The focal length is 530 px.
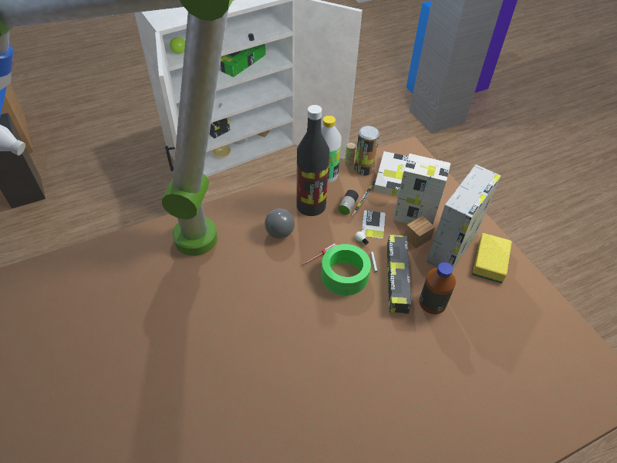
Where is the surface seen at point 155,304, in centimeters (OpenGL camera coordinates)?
(-33.6, -16.0, -116.1)

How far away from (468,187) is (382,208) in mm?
277

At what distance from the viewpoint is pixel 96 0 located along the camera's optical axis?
831 mm

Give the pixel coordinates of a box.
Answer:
(398,275)

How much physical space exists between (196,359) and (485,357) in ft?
1.955

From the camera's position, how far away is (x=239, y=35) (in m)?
2.084

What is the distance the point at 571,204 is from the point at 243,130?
1.495 metres

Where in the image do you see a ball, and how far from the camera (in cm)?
(279, 223), 123.5 cm

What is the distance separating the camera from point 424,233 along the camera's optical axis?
1.250m

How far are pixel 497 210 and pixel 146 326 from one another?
168.9 centimetres

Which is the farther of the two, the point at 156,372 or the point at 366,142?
the point at 366,142

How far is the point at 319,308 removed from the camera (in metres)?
1.164

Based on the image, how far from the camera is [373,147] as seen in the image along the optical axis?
1.358 metres

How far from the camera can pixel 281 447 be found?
3.186 ft

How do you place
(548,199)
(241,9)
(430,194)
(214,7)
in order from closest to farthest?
(214,7), (430,194), (241,9), (548,199)

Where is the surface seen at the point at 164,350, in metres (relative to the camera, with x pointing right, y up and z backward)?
(-0.296, -0.245, -1.090)

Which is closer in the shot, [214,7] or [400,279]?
[214,7]

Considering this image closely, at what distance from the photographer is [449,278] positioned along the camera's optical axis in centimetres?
108.6

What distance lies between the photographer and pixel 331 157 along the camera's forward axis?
1.349 metres
